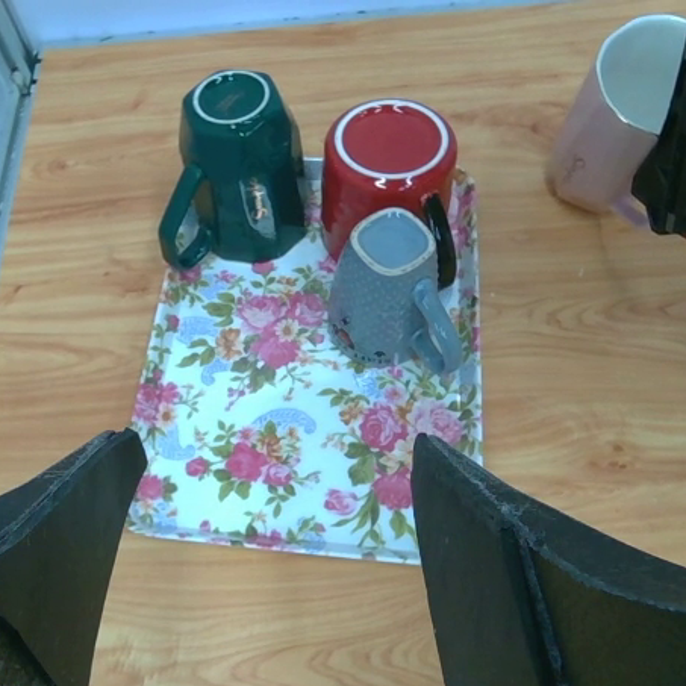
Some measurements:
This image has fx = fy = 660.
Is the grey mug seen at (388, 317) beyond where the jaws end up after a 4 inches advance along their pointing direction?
Yes.
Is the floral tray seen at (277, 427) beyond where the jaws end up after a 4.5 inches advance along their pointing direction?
Yes.
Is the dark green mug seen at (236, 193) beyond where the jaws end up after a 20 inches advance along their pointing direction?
No.
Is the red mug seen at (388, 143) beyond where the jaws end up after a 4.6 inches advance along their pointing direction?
Yes.
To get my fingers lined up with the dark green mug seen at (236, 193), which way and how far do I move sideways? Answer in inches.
0.9 left
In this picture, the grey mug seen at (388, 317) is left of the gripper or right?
right
